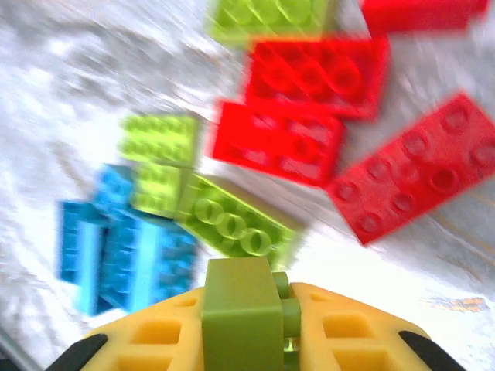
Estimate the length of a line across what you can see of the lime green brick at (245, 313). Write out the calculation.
Real size ~ 2.3 cm
Edges: (200, 313), (300, 313)
Apparent size = 300 - 200 = 100 px
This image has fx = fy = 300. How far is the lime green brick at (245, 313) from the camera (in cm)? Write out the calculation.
Depth = focal length * real size / apparent size = 300 * 2.3 / 100 = 6.9 cm
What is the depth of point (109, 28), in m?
0.246
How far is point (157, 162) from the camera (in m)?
0.198
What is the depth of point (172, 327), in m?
0.071
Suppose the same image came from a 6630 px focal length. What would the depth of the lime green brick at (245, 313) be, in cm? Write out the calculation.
Depth = focal length * real size / apparent size = 6630 * 2.3 / 100 = 152.5 cm
